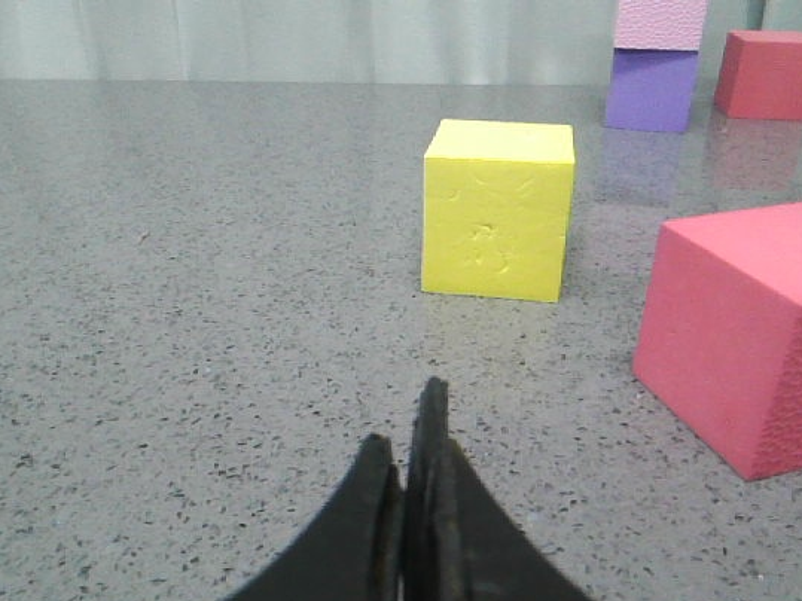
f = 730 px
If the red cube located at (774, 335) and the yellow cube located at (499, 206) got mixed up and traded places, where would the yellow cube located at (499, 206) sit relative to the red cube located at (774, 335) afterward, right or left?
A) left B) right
B
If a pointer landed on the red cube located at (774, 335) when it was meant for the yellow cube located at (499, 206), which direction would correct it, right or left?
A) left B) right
A
